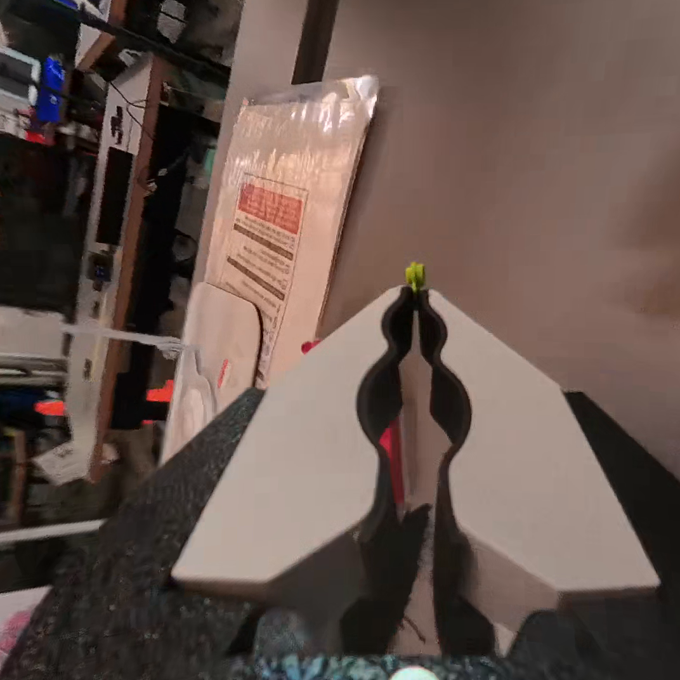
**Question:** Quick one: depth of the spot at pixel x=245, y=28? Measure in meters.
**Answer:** The spot at pixel x=245, y=28 sits about 0.458 m away.

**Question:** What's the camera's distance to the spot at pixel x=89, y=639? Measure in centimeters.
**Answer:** I'd estimate 6.2 cm.

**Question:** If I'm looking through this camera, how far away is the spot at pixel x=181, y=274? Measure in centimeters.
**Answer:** Roughly 257.2 cm.

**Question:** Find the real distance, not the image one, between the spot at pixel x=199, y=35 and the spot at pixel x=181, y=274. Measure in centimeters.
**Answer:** Looks like 208.0 cm.

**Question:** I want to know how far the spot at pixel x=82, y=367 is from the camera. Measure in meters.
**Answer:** 1.870 m.

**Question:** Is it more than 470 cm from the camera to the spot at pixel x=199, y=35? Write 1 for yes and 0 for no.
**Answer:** 0

